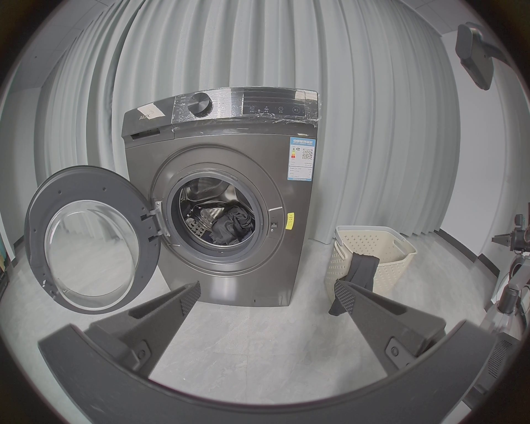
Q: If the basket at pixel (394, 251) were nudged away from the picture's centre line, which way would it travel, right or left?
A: right
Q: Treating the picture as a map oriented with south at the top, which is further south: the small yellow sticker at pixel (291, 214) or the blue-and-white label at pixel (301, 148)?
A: the blue-and-white label
